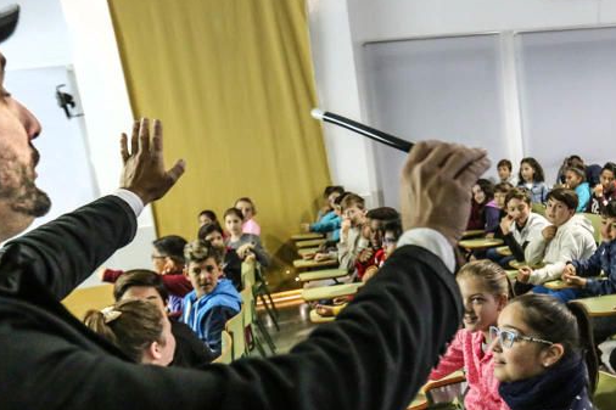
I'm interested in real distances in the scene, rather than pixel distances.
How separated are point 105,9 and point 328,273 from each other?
3.79 meters

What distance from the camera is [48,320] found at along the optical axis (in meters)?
0.56

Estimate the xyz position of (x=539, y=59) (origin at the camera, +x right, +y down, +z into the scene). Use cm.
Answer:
(285, -180, 718)

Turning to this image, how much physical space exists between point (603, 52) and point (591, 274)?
4.89 metres

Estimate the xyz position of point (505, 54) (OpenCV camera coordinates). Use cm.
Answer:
(241, -183, 717)

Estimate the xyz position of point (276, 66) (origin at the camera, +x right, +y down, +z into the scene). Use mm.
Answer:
(-279, -1455, 6746)

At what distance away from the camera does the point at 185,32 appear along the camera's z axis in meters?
6.74

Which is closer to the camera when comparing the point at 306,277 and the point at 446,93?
the point at 306,277

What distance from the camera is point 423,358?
570 mm

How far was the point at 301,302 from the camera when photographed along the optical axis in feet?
20.3

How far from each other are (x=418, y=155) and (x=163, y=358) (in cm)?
148

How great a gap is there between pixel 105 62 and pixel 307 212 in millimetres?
2503

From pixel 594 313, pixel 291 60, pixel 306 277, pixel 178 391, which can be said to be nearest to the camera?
pixel 178 391

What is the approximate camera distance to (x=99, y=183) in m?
6.94

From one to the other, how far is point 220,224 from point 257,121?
1.18 meters

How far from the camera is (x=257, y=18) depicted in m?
6.76

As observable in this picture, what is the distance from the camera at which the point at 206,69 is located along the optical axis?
677 cm

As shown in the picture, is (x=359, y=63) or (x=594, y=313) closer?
(x=594, y=313)

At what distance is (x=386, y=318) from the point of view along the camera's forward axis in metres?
0.55

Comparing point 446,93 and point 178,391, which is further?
point 446,93

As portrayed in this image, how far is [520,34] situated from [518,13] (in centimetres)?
24

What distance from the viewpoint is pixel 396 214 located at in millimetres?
4141

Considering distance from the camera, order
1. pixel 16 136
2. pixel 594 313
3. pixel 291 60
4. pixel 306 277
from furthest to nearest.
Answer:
1. pixel 291 60
2. pixel 306 277
3. pixel 594 313
4. pixel 16 136
